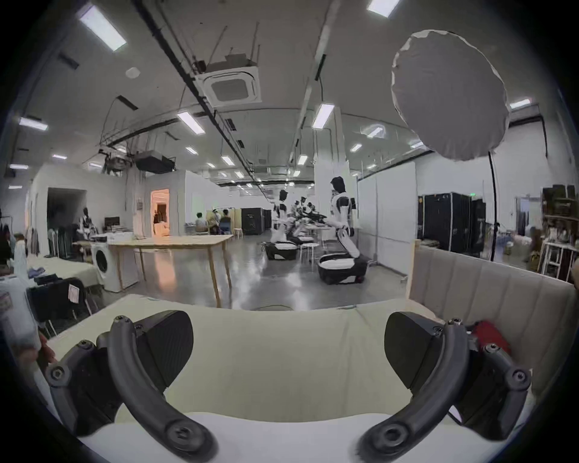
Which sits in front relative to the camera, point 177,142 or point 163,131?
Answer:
point 163,131
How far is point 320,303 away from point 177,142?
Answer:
9.37 m
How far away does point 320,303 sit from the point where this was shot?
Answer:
1.85 m
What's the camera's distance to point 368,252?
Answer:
3.36 m
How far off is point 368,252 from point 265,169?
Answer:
7.07 m
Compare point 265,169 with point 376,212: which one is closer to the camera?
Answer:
point 376,212
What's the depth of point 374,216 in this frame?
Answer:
3.09 m
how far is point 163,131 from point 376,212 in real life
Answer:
8.92 m
